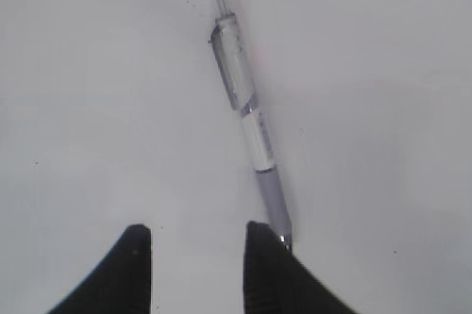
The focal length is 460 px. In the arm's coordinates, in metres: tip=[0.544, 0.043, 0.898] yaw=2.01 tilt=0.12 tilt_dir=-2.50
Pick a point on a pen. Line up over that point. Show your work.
Pen: at (251, 118)
Spot straight below the gripper: (201, 131)
Gap right in the image ≈ 0.026 m
Gap up in the image ≈ 0.009 m
Image right, in the arm's axes = (cos(yaw), sin(yaw)) = (cos(2.01), sin(2.01)) = (-0.425, 0.905)
Image up, in the arm's axes = (-sin(yaw), cos(yaw)) = (-0.905, -0.425)
Move = gap right * image right + gap up * image up = 0.026 * (-0.425, 0.905) + 0.009 * (-0.905, -0.425) = (-0.019, 0.020) m
New position = tip + move = (0.544, 0.043) + (-0.019, 0.020) = (0.525, 0.063) m
Length of the move = sqrt((-0.019)^2 + 0.020^2) = 0.028 m
Lined up before the move (within 0.02 m)? 0.028 >= 0.02, so no
